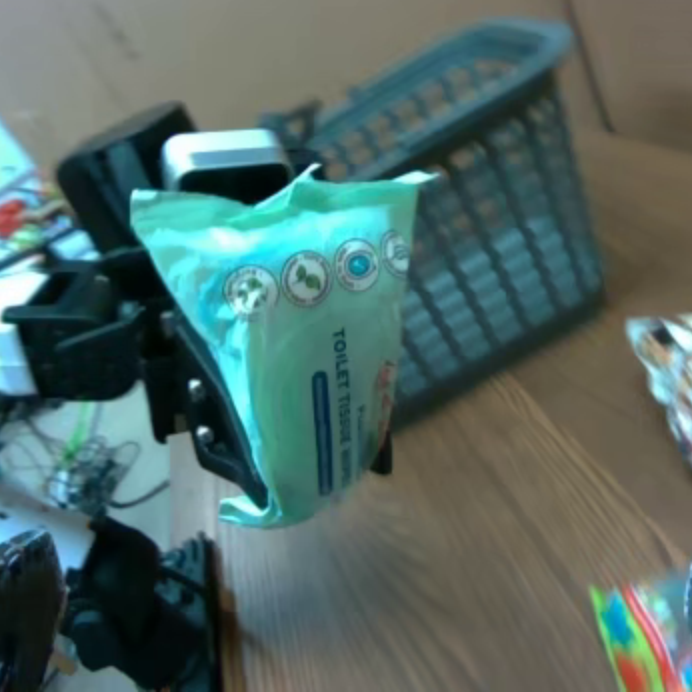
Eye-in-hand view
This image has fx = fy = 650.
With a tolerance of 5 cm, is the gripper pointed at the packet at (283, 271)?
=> Yes
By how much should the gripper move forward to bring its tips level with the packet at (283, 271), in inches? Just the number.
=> 3.4
